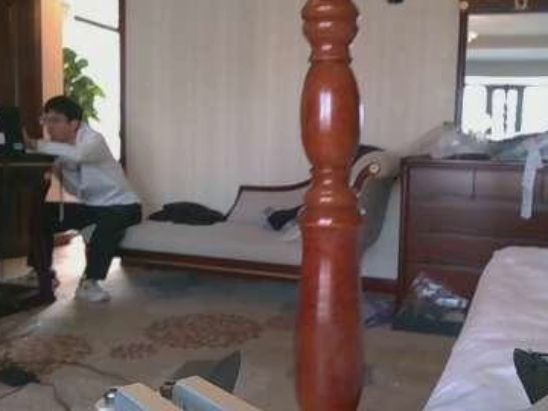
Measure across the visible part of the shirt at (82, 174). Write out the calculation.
True span ≈ 33.2 cm
Edges: (63, 186), (113, 157)
Span in the image = sqrt((113 - 63)^2 + (186 - 157)^2) = 58 px
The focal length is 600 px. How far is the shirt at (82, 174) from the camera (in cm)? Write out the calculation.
Distance = focal length * true span / span in the image = 600 * 33.2 / 58 = 343.4 cm
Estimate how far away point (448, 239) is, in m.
3.310
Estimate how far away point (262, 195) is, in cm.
400.8
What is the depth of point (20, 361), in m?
2.442
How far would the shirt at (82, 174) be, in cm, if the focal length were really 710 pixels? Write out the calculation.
Distance = focal length * true span / span in the image = 710 * 33.2 / 58 = 406.4 cm
